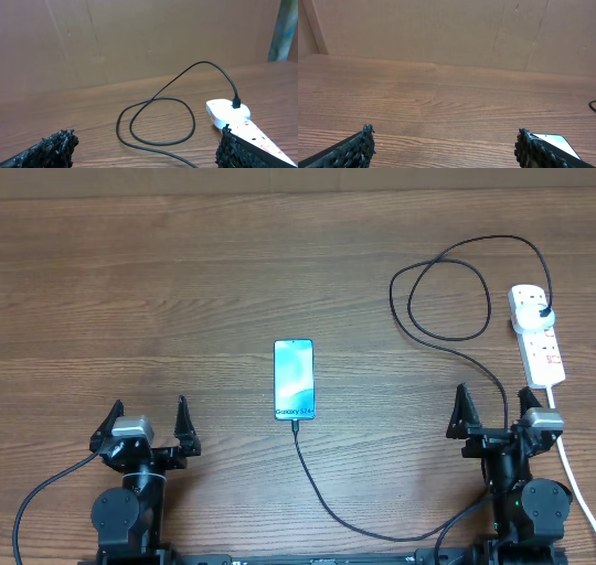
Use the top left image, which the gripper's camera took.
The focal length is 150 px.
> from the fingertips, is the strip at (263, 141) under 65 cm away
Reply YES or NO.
YES
